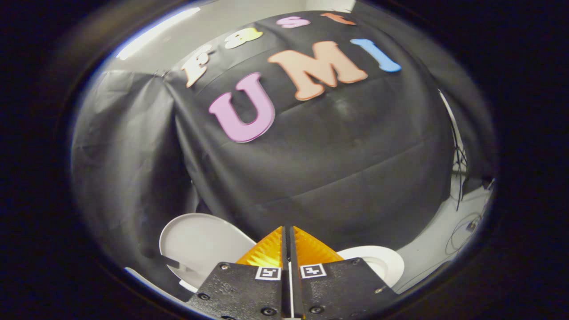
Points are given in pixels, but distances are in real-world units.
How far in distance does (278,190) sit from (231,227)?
0.844 ft

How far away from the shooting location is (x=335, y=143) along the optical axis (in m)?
0.514

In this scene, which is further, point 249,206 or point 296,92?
point 249,206

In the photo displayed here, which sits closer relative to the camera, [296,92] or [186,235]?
[186,235]

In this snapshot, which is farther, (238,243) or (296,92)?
(296,92)

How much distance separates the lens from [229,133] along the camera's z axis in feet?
1.937

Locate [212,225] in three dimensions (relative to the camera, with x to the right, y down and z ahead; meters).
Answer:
(-0.242, 0.229, 0.368)

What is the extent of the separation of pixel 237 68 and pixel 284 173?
2.061ft

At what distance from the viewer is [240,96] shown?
0.552m

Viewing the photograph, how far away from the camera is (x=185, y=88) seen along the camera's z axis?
0.564 m

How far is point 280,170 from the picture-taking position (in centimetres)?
56.8

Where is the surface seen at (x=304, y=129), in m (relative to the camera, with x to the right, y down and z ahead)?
(0.059, -0.145, 0.528)

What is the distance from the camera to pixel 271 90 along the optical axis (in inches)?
20.53

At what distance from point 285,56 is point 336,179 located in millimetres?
675

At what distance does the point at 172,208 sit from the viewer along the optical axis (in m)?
0.403

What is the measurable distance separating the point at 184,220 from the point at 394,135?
820mm

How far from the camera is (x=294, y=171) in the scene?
1.829ft
